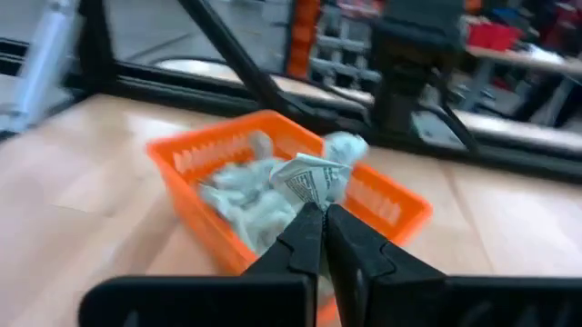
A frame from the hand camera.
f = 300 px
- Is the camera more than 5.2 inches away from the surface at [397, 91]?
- Yes
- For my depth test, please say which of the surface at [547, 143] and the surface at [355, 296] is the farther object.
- The surface at [547, 143]
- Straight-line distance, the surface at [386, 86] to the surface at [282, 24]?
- 81.1 inches
